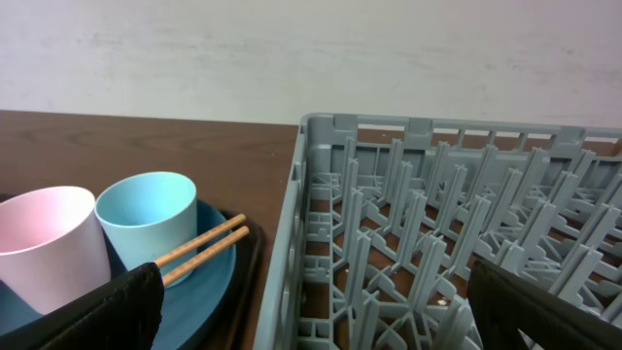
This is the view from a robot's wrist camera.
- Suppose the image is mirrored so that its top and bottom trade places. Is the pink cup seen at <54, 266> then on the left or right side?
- Left
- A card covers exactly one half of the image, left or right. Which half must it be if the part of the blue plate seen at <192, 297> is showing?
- Right
